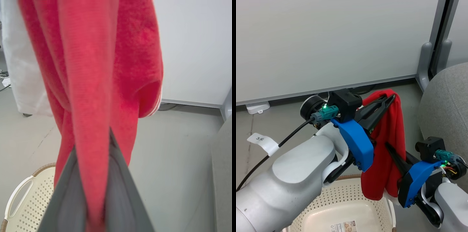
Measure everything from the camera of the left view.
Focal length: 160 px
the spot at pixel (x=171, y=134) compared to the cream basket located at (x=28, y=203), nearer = cream basket located at (x=28, y=203)
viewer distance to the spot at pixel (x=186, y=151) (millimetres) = 636
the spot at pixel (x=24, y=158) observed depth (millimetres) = 625
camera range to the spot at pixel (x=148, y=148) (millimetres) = 651
